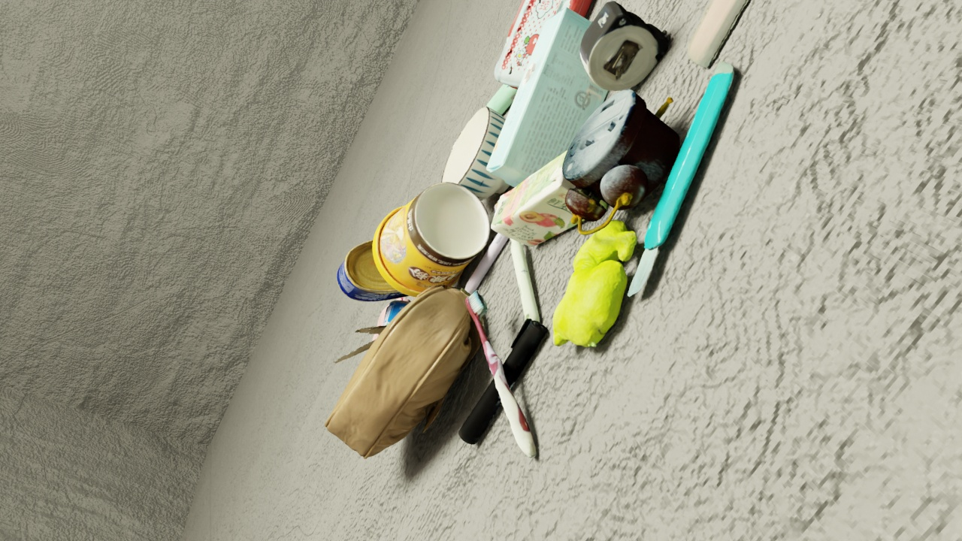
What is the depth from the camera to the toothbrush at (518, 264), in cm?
68.4
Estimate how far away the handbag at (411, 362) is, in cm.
73.6
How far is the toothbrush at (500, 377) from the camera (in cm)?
59.7
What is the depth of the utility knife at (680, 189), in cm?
49.0
